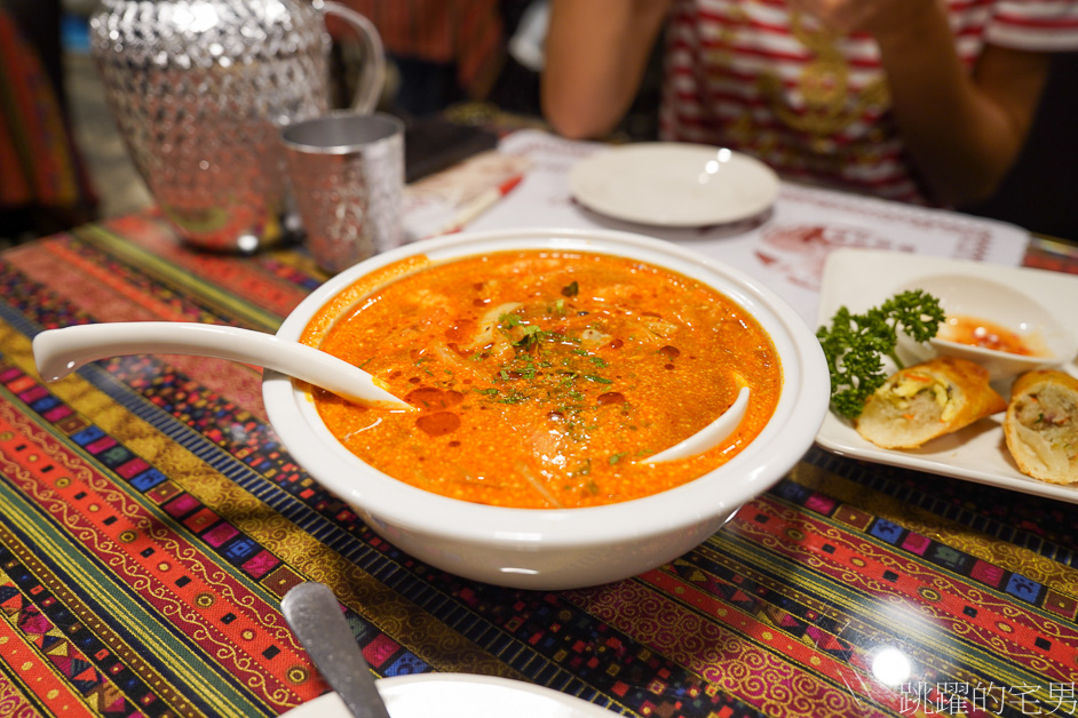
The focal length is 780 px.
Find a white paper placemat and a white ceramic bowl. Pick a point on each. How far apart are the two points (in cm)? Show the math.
White paper placemat: at (740, 244), depth ≈ 53.2 cm
White ceramic bowl: at (588, 527), depth ≈ 24.4 cm
Gap in the image plane ≈ 17.8 cm
Depth gap = 53.2 - 24.4 = 28.8 cm
Distance = sqrt(gap in the image plane^2 + depth gap^2) = sqrt(17.8^2 + 28.8^2) = 33.9 cm
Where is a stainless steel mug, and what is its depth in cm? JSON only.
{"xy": [347, 184], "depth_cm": 45.1}
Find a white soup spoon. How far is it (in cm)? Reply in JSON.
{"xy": [208, 342], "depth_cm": 29.8}
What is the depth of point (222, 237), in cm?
51.1
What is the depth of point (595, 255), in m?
0.403
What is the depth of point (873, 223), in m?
0.562
